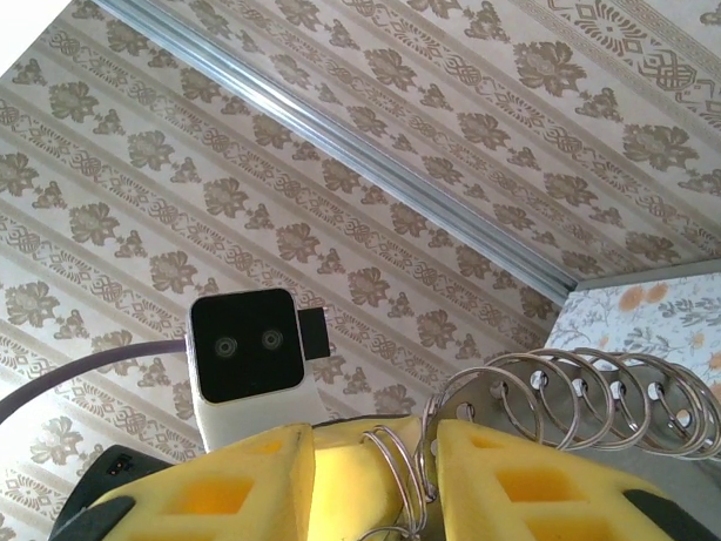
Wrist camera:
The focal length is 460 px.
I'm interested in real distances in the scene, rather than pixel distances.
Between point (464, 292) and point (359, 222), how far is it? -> 21.6 centimetres.
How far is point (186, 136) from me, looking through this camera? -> 73.4 centimetres.
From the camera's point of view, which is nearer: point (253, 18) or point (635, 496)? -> Point (635, 496).
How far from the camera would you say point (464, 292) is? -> 78.5 centimetres.
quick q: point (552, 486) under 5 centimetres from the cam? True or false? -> False.
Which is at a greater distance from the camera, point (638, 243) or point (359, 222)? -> Point (359, 222).
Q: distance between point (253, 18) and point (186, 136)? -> 22.2 centimetres.
